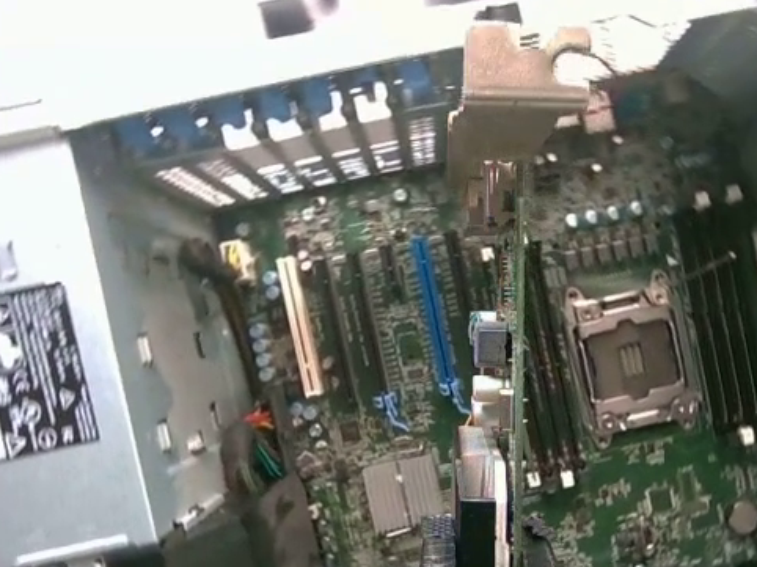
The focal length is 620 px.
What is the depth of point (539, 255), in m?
0.382
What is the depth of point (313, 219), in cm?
38.4
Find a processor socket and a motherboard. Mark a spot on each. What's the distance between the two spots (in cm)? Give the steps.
Processor socket: at (625, 352), depth ≈ 38.8 cm
Motherboard: at (661, 459), depth ≈ 39.3 cm
Gap across the image ≈ 7.2 cm
Depth gap = 39.3 − 38.8 = 0.5 cm
Total distance = √(gap across the image² + depth gap²) = √(7.2² + 0.5²) = 7.2 cm
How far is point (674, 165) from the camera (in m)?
0.388
